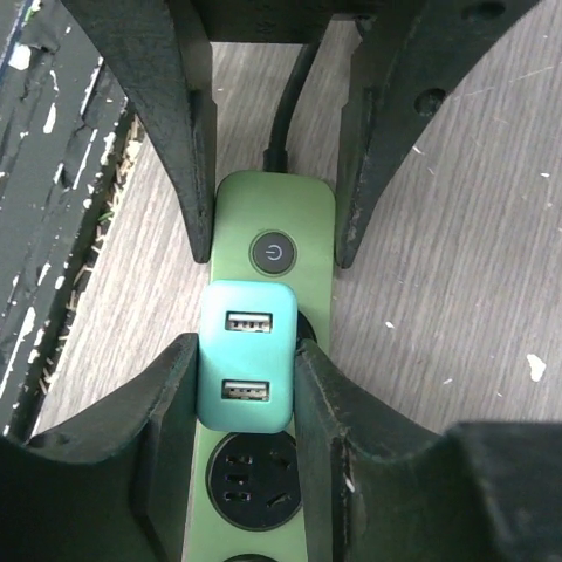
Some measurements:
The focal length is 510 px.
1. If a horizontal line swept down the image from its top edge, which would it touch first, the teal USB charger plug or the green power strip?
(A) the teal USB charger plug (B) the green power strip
B
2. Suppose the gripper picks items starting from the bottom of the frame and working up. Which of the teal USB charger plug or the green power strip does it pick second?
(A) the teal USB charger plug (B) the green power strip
B
